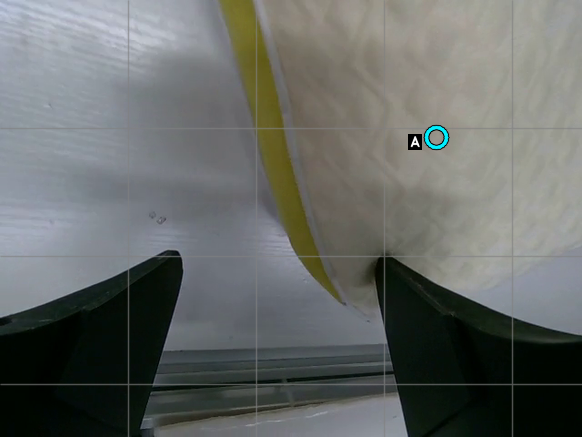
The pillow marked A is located 3 in from the end effector's fingertips.
